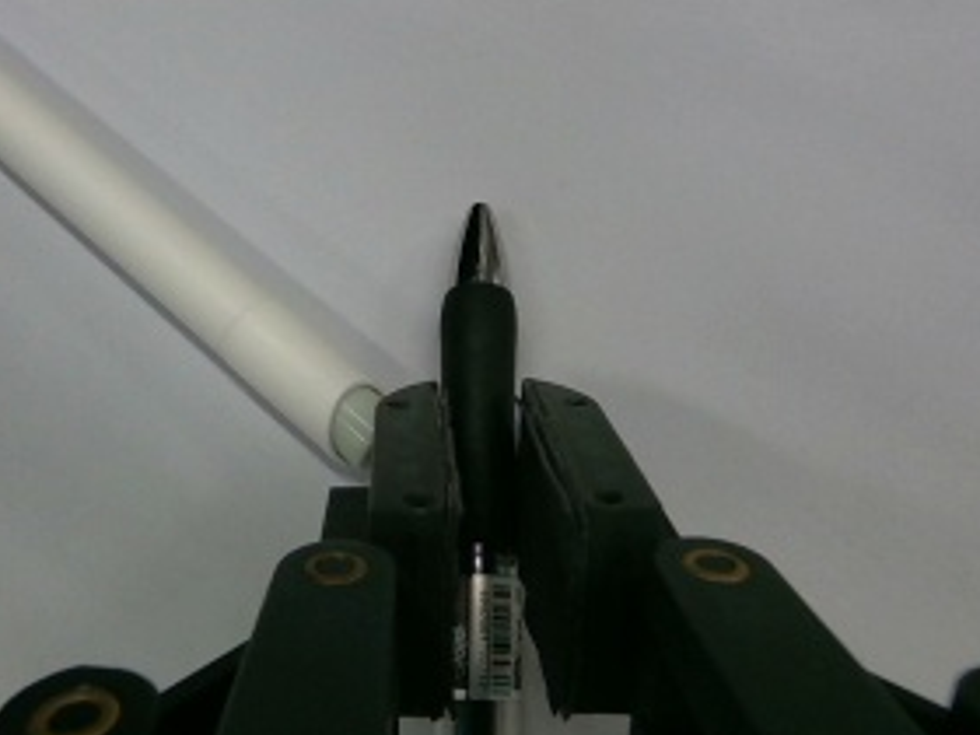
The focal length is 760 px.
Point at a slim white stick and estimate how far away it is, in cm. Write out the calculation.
Pixel: (1, 106)
Opposite edges: (83, 232), (135, 175)
Span in pixels = √((135 − 83)² + (232 − 175)²) = 77 px
True span ≈ 1.3 cm
Distance from the camera = focal length × true span / span in pixels = 760 × 1.3 / 77 = 12.8 cm
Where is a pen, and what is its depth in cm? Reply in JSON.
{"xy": [474, 302], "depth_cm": 9.4}
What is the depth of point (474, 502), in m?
0.086
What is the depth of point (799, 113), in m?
0.130
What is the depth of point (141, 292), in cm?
12.9
